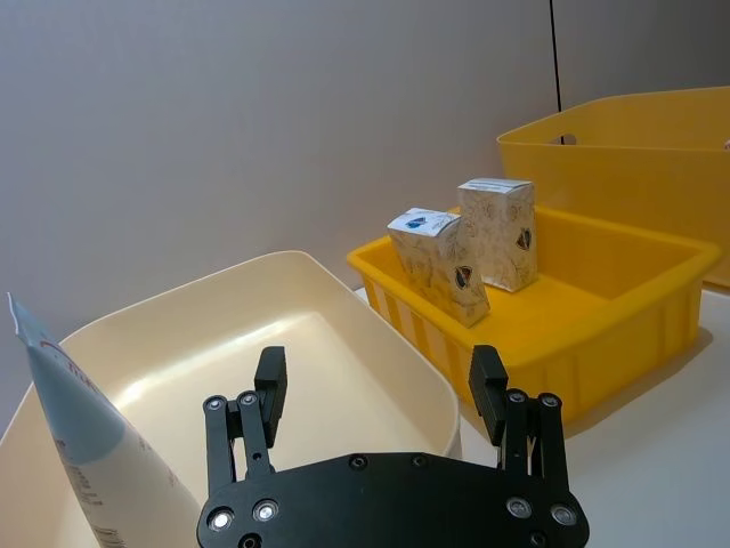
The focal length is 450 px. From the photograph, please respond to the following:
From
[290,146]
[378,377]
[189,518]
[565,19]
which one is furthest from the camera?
[565,19]

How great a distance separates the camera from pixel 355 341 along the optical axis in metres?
0.374

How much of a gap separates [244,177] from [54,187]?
0.164 meters

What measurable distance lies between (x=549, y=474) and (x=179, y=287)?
401 millimetres

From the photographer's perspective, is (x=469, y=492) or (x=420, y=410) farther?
(x=420, y=410)

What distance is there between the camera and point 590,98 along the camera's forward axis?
1.927 feet

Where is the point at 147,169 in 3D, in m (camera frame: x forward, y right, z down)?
(0.413, -0.200, -0.098)

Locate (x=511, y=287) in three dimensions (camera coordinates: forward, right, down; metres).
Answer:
(0.424, 0.140, 0.010)

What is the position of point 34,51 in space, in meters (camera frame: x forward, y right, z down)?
(0.356, -0.263, -0.179)

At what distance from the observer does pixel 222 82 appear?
41.4cm

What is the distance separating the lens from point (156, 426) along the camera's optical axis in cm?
39.0

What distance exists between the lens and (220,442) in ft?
0.481

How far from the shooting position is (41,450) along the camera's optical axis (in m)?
0.316

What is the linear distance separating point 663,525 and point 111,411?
0.265 m

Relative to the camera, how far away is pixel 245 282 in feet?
1.540

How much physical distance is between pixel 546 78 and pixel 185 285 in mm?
490

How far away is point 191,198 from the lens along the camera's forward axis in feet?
1.427

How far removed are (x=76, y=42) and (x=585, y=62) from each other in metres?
0.562

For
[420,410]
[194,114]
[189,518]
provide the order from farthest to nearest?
[194,114] > [420,410] > [189,518]

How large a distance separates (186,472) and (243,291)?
0.189 meters

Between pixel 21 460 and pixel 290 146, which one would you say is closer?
pixel 21 460

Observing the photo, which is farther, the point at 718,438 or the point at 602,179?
the point at 602,179

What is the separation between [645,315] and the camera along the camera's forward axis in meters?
0.271
